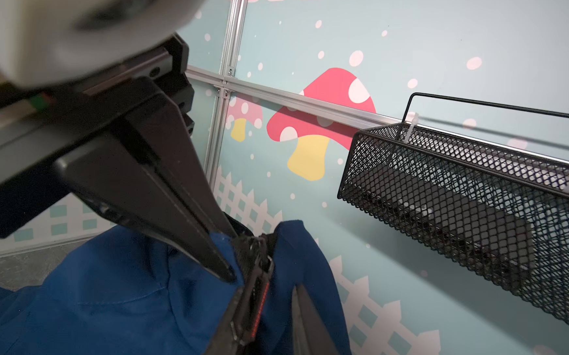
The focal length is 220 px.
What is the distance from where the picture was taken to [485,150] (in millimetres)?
303

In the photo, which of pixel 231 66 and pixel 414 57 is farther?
pixel 231 66

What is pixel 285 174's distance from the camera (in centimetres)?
57.2

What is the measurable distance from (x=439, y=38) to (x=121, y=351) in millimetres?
505

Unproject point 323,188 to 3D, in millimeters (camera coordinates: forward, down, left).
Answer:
(504, 22, -86)

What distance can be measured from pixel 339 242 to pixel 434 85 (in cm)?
31.6

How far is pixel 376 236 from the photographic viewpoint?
435 millimetres

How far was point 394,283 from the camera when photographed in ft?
1.368

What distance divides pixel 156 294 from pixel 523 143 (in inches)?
17.61

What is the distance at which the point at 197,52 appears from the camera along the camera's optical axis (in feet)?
1.959

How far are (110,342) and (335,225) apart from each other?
0.426 metres

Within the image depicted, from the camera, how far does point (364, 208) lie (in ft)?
0.875

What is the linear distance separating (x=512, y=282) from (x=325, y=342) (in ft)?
0.715

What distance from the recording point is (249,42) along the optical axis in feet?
2.052

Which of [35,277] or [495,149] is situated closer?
[495,149]

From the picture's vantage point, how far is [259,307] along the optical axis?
0.273ft

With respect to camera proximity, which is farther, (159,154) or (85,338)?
(85,338)

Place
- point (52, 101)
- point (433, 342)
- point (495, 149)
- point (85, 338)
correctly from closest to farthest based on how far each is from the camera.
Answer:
point (52, 101) < point (85, 338) < point (495, 149) < point (433, 342)

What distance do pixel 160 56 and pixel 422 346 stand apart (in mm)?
526

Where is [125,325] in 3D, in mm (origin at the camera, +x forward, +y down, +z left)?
(121, 80, 92)

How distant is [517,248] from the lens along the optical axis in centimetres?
18.6

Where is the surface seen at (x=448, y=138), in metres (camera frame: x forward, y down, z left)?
(0.322, -0.051, -0.228)

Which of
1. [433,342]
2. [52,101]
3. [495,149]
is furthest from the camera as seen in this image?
[433,342]
